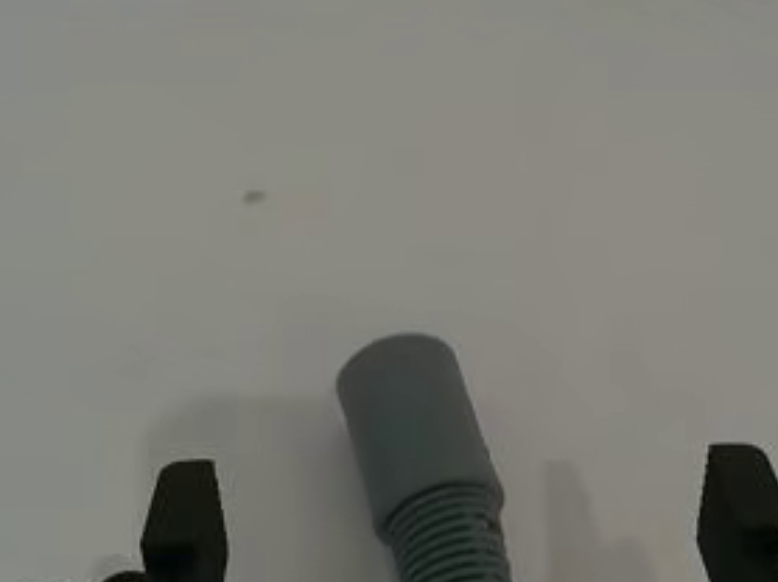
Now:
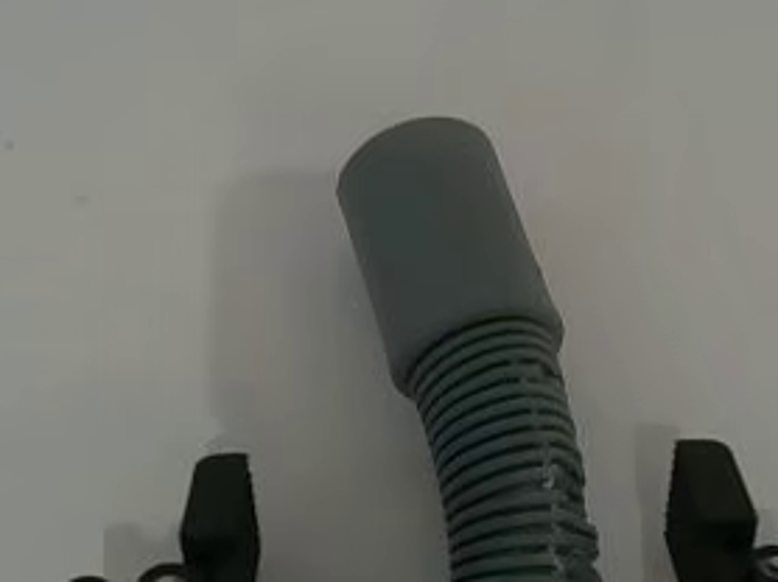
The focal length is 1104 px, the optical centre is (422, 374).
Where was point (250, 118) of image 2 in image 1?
[258, 332]
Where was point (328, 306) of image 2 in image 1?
[310, 478]
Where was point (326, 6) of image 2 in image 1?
[321, 253]
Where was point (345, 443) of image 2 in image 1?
out of view
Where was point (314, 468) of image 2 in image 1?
out of view
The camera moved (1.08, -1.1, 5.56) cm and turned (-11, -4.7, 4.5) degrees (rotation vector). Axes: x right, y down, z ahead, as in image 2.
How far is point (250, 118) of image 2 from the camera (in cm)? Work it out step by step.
In image 1: (258, 332)
Lens distortion: small
With the camera's turn undone = (258, 332) rotated by (11, 4.7, -4.5) degrees = (336, 127)
Shift in x = 336 - 250 = 86 px
Pixels from centre = 336 - 422 = -86 px
Depth = (focal length * move right - pixels from centre * move ahead) / shift = (1104 * 1.08 - (-86) * 5.56) / 86 = (1192.32 - (-478.16)) / 86 = 1670.48 / 86 = 19.4 cm
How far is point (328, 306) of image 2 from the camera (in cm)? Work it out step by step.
In image 1: (310, 478)
Lens distortion: small
With the camera's turn undone = (310, 478) rotated by (11, 4.7, -4.5) degrees = (401, 270)
Shift in x = 401 - 328 = 73 px
Pixels from centre = 401 - 422 = -21 px
Depth = (focal length * move right - pixels from centre * move ahead) / shift = (1104 * 1.08 - (-21) * 5.56) / 73 = (1192.32 - (-116.76)) / 73 = 1309.08 / 73 = 17.9 cm
